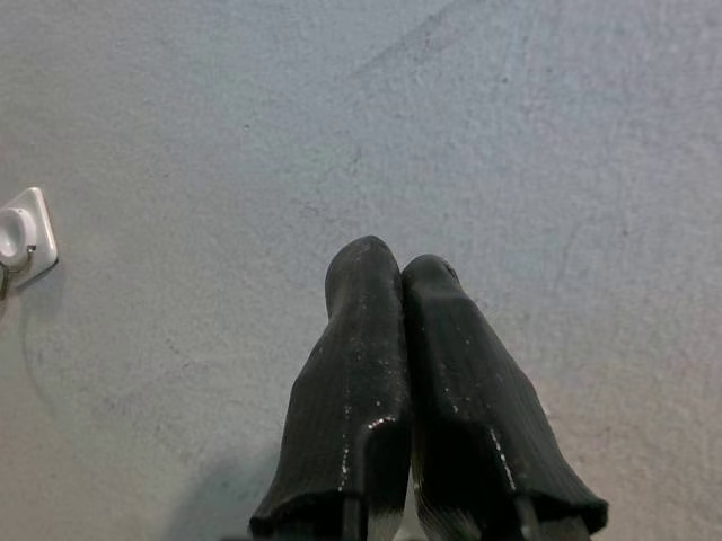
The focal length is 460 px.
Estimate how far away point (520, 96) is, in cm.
12.2
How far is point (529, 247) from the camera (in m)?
0.121
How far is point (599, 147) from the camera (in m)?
0.114
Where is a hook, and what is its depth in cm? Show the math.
Pixel: (18, 230)
Endpoints: (29, 188), (29, 282)
Apparent size = 282 - 188 = 94 px
True size ≈ 4.5 cm
Distance = focal length × true size / apparent size = 460 × 4.5 / 94 = 22.0 cm
